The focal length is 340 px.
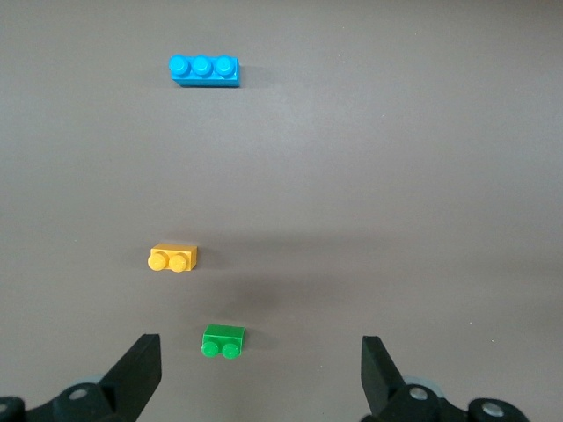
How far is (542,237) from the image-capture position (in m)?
0.564

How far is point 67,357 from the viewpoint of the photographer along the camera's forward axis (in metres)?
0.580

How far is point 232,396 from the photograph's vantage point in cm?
59.6

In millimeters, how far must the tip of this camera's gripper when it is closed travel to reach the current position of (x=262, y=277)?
405

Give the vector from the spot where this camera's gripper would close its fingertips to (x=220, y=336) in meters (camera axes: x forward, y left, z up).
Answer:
(0.381, 0.092, -0.133)

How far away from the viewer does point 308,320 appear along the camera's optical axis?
0.578m

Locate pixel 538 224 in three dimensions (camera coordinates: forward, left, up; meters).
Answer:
(0.560, -0.422, -0.016)

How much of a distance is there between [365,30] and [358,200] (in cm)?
25.9

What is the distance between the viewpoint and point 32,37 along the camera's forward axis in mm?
506

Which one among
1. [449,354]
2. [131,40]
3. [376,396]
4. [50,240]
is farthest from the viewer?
[449,354]

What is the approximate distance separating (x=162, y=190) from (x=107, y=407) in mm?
477

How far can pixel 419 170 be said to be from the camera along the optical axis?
545 millimetres

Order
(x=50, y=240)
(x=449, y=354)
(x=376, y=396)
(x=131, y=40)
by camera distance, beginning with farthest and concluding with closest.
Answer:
(x=449, y=354)
(x=50, y=240)
(x=131, y=40)
(x=376, y=396)

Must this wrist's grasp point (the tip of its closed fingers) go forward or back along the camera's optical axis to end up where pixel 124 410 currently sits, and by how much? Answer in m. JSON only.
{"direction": "back", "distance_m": 0.049}

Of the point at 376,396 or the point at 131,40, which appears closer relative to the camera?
the point at 376,396

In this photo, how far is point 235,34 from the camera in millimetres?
512

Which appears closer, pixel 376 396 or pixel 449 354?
pixel 376 396

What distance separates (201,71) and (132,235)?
10.97 inches

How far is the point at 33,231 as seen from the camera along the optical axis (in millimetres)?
548

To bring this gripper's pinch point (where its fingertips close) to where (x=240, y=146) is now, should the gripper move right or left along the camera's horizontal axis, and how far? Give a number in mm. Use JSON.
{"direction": "left", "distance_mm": 58}

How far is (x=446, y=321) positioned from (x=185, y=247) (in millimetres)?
459

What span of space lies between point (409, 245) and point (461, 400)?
12.02 inches

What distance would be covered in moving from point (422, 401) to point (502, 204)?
0.558 meters

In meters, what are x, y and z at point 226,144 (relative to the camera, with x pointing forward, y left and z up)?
(0.535, 0.091, 0.110)

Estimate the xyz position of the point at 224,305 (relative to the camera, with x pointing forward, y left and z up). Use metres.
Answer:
(0.572, 0.100, -0.152)

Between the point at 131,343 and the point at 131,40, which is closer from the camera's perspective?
the point at 131,40

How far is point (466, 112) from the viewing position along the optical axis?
21.02 inches
